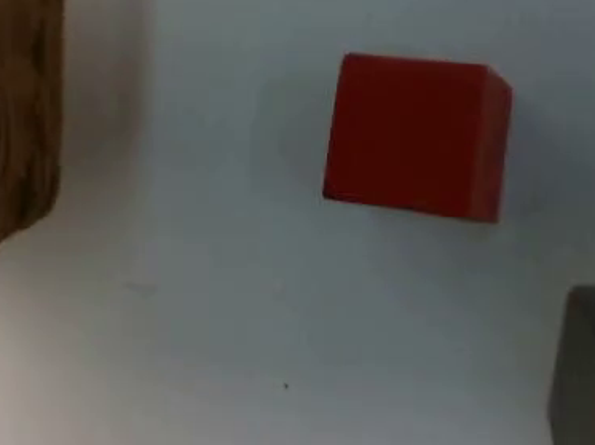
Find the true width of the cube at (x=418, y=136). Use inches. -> about 2.5 inches
